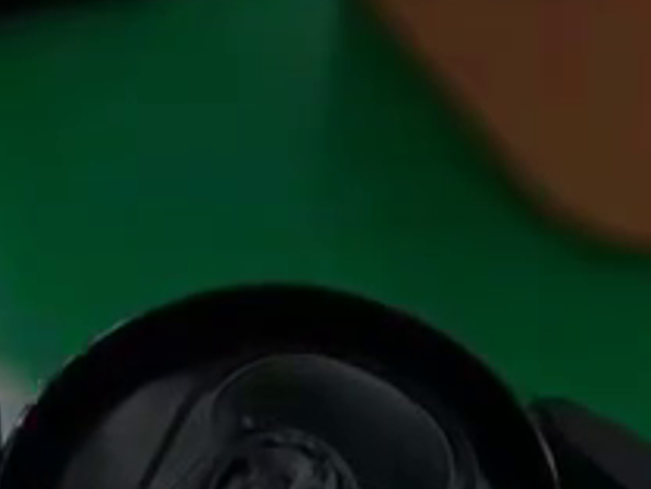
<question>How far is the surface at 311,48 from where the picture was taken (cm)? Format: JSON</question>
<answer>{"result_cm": 46.3}</answer>
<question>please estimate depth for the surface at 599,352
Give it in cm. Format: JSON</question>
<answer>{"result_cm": 34.9}</answer>
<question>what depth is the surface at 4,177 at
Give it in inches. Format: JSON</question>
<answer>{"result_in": 15.7}</answer>
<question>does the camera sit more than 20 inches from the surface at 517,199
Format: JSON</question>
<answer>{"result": false}</answer>
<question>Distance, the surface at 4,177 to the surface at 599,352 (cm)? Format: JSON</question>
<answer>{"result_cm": 23.1}</answer>
